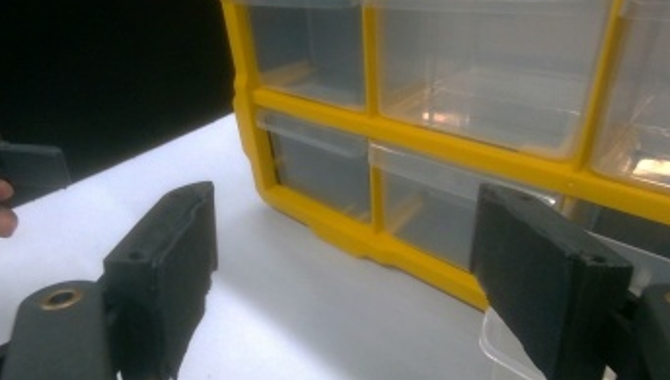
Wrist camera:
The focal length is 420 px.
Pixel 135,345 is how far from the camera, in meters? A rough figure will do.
0.07m
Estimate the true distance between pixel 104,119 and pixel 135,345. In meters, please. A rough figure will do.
0.51m
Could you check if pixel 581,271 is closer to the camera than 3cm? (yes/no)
no
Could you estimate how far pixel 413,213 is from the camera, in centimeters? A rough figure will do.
30cm
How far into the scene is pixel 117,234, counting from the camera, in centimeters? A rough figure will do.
39cm
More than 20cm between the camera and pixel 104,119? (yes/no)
yes
